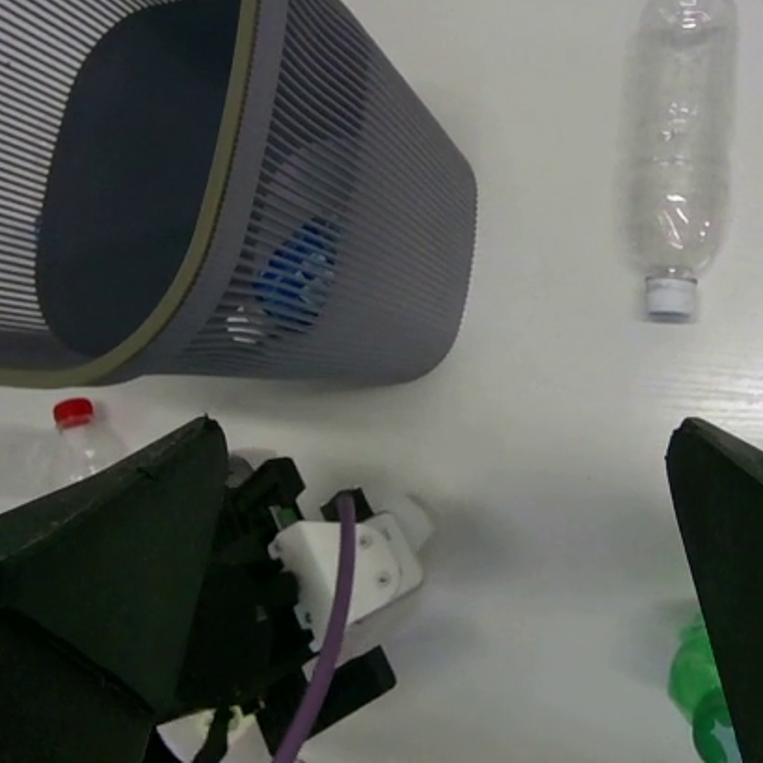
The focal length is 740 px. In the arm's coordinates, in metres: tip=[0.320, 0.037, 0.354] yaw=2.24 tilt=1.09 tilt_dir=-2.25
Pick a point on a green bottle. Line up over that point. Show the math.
Green bottle: at (696, 689)
Spot straight below the gripper: (670, 454)
Offset right in the picture ≈ 0.021 m
Offset up in the picture ≈ -0.111 m
Picture right, in the arm's axes = (cos(yaw), sin(yaw)) = (cos(2.24), sin(2.24)) = (-0.620, 0.784)
Picture up, in the arm's axes = (-sin(yaw), cos(yaw)) = (-0.784, -0.620)
Move = offset right × picture right + offset up × picture up = 0.021 × (-0.620, 0.784) + (-0.111) × (-0.784, -0.620) = (0.074, 0.085) m
New position = tip + move = (0.320, 0.037) + (0.074, 0.085) = (0.394, 0.122) m
Length of the move = √(0.074² + 0.085²) = 0.113 m
Lined up before the move (within 0.02 m)? 0.113 ≥ 0.02, so no
